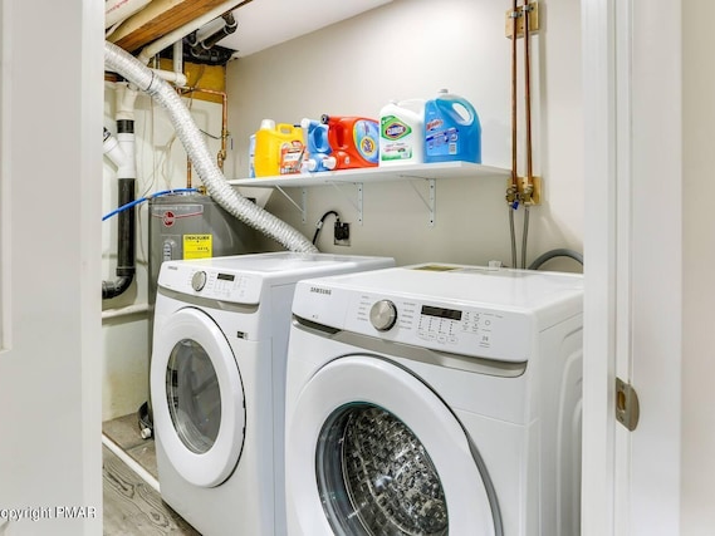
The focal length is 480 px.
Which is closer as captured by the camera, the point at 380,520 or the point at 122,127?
the point at 380,520

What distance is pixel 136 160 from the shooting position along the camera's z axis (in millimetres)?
2858

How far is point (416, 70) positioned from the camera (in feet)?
7.21

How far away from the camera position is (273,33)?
2.67 metres

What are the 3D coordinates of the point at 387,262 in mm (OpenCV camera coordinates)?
(130, -22, 2093)

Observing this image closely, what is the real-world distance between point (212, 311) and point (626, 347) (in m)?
1.36

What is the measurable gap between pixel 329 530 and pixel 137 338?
208 centimetres

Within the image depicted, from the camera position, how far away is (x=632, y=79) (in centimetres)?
63

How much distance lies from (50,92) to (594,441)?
0.86 meters

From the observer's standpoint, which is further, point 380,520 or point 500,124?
point 500,124

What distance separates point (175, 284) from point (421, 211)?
1.13 m

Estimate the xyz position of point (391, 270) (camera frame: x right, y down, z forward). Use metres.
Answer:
(0.12, 0.01, 1.75)

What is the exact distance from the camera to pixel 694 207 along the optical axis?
59 centimetres

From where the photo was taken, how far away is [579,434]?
1.18 m

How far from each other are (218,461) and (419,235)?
1276mm

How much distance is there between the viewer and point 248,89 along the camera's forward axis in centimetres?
304

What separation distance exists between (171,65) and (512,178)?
7.18ft

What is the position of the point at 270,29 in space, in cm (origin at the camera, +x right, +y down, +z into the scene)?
(-48, -132, 262)

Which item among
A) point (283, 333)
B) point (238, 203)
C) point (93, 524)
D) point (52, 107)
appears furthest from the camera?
point (238, 203)

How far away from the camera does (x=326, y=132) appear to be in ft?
7.15

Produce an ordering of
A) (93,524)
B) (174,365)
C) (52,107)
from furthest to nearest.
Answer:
(174,365) > (93,524) > (52,107)

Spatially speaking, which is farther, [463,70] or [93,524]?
[463,70]

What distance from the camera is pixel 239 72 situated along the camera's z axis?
10.2ft
